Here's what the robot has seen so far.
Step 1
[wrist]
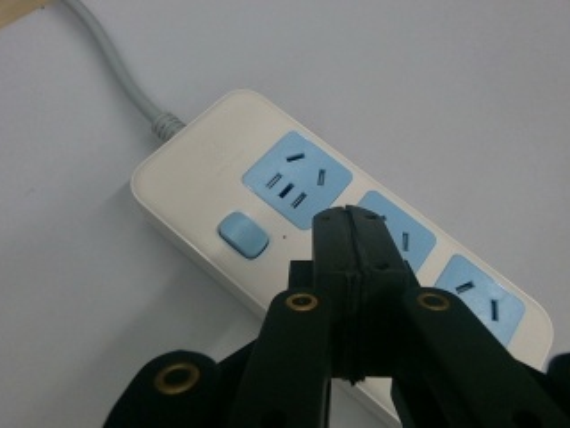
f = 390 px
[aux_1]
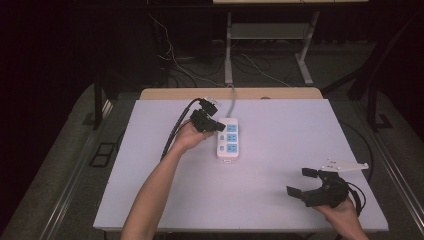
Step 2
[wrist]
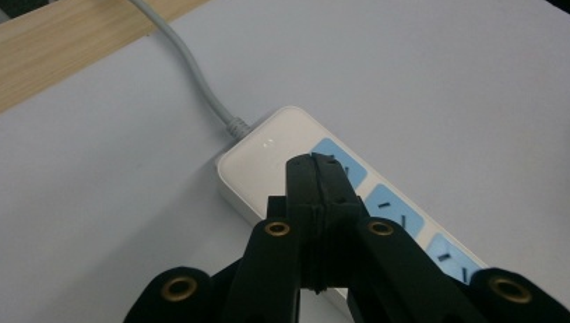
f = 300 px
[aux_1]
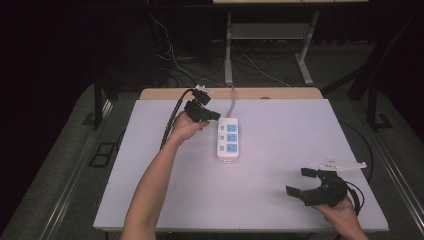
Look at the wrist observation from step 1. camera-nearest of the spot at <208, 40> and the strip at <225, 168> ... the strip at <225, 168>
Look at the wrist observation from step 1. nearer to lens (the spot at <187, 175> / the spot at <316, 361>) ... the spot at <316, 361>
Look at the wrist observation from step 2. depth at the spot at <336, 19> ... 28.2 cm
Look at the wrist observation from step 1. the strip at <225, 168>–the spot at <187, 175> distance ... 1.5 cm
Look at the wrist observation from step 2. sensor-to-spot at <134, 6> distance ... 26.7 cm
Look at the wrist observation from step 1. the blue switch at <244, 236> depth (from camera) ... 14.4 cm
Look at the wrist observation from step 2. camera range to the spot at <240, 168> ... 16.9 cm
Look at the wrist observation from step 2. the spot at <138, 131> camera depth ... 19.8 cm
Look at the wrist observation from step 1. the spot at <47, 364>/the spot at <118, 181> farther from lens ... the spot at <118, 181>
